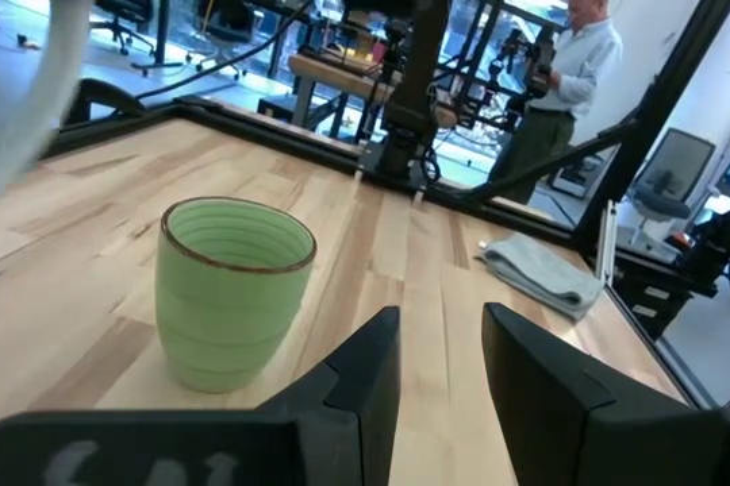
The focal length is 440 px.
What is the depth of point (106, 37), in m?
3.623
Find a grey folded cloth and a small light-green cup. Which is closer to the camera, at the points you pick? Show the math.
Grey folded cloth: pixel (544, 270), depth ≈ 60.1 cm
Small light-green cup: pixel (233, 292), depth ≈ 23.0 cm
Compare the depths: 23.0 < 60.1
Answer: small light-green cup
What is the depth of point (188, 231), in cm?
25.9
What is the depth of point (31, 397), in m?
0.234
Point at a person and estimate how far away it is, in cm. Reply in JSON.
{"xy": [565, 81], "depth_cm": 200.3}
